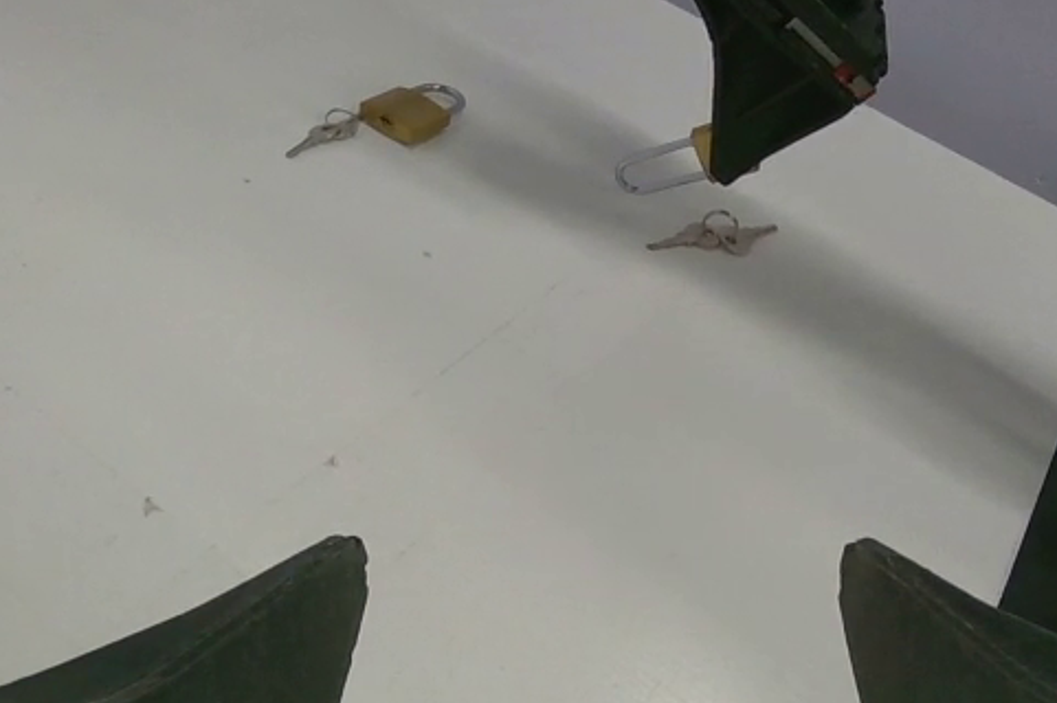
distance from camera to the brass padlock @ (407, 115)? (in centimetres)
About 45.1 cm
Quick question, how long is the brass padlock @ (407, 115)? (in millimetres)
About 55 mm
